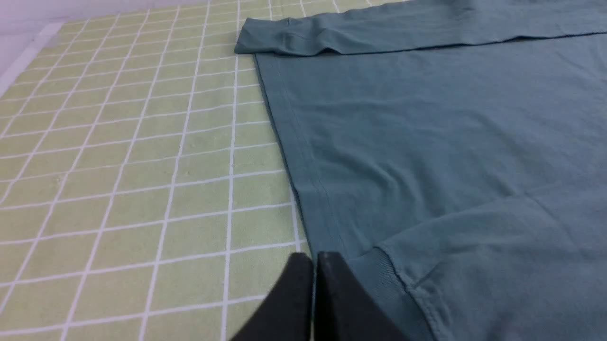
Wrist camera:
> what depth is the surface at (10, 227) at
Estimated at 33.4 centimetres.
> The surface at (297, 122) to the surface at (368, 218), how far?
Looks like 13.9 centimetres.
> The surface at (500, 112) from the surface at (307, 225), distance?
About 21.3 centimetres.
> i need the depth for the surface at (307, 225)
Depth: 30.4 centimetres.
> is the camera less than 20 centimetres away from the surface at (297, 122)
True or false?
False.
> Which is further into the scene, the surface at (500, 112) or the surface at (488, 35)?
The surface at (488, 35) is further away.
